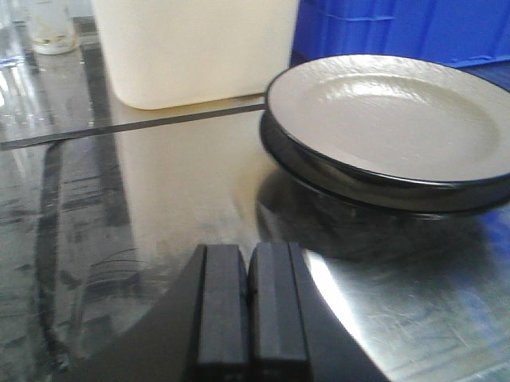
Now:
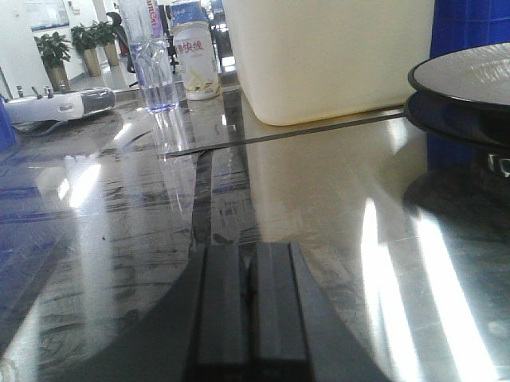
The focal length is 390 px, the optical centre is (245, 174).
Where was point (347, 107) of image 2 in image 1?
[212, 95]
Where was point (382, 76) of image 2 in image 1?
[246, 66]
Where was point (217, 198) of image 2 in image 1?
[66, 217]
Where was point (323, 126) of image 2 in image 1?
[188, 114]
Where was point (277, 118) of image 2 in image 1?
[139, 103]
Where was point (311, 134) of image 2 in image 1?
[175, 125]
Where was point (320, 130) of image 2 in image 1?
[184, 120]
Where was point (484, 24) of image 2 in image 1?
[341, 20]
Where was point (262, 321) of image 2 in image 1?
on the gripper
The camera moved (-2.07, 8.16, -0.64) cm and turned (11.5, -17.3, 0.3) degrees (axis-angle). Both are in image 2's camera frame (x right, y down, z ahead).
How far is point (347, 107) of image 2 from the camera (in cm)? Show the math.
Match in image 1: (212, 95)
Lens distortion: small
Corrected for the turn = (212, 95) rotated by (-11.5, 17.3, -0.3) degrees = (331, 174)
Disparity in y = 174 - 107 = 67 px
Pixels from centre = 174 - 174 = 0 px
Depth = (focal length * move down - pixels from centre * move ahead) / disparity = (390 * 8.16 - 0 * (-0.64)) / 67 = (3182.4 - 0) / 67 = 3182.4 / 67 = 47.5 cm
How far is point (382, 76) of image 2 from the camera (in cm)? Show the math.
Match in image 1: (246, 66)
Lens distortion: small
Corrected for the turn = (246, 66) rotated by (-11.5, 17.3, -0.3) degrees = (365, 144)
Disparity in y = 144 - 76 = 68 px
Pixels from centre = 144 - 174 = -30 px
Depth = (focal length * move down - pixels from centre * move ahead) / disparity = (390 * 8.16 - (-30) * (-0.64)) / 68 = (3182.4 - 19.2) / 68 = 3163.2 / 68 = 46.5 cm
